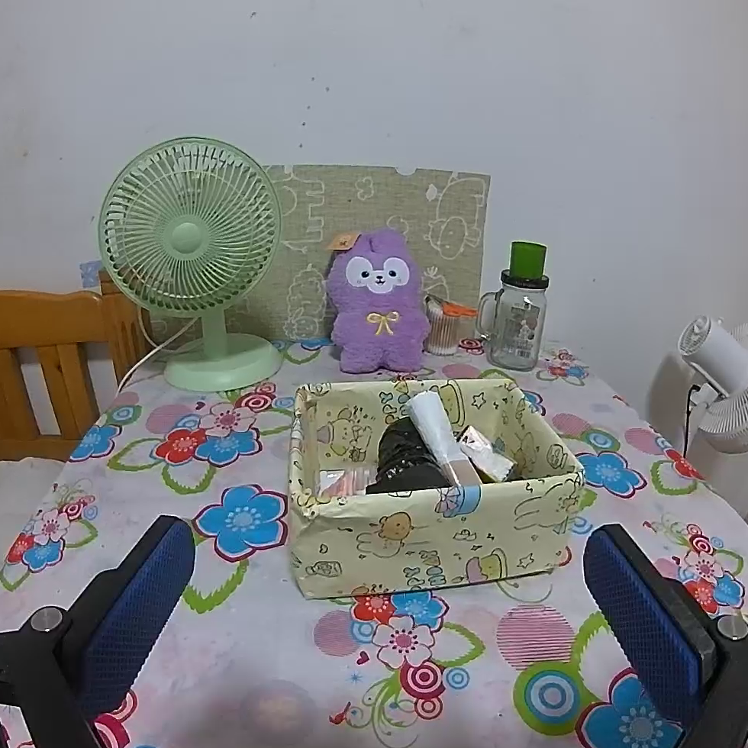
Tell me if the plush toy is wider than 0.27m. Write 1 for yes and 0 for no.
0

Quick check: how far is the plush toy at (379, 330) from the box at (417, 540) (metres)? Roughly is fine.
Close to 0.39m.

